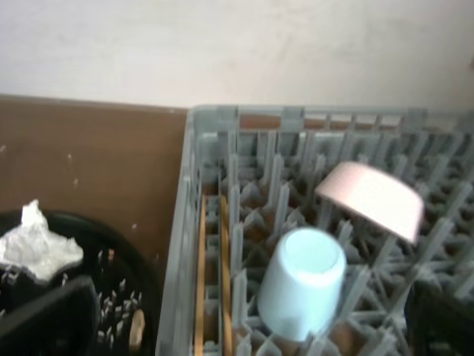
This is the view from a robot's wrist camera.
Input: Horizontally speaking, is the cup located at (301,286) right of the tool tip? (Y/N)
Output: Y
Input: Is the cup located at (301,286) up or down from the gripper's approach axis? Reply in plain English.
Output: In the end effector's frame, the vertical direction toward the cup located at (301,286) is down.
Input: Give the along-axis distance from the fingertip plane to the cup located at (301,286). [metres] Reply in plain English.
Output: Only counting the approach direction, the cup located at (301,286) is forward of the fingertip plane by 0.122m.
